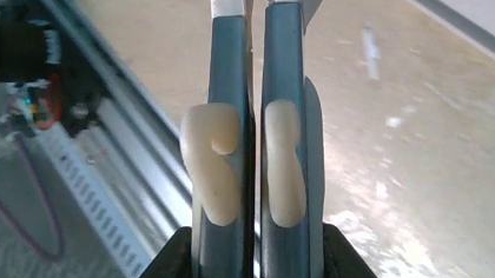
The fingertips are 20.5 cm off the table.
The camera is 28.5 cm above the table.
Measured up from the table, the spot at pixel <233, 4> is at 20.9 cm.
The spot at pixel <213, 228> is 22.3 cm above the table.
